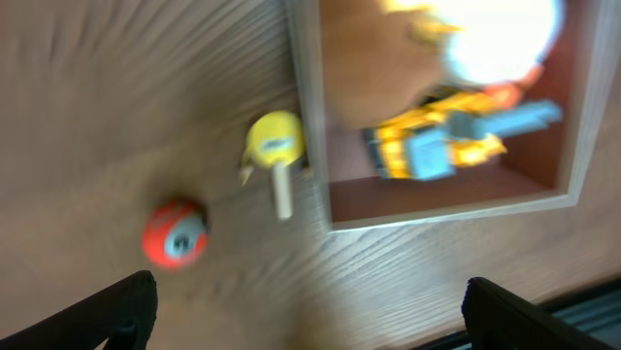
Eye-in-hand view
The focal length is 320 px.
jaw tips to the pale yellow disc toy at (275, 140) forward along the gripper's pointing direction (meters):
0.202
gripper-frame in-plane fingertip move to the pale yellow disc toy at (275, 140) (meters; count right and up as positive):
-0.033, -0.026
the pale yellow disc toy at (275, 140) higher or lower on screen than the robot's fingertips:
higher
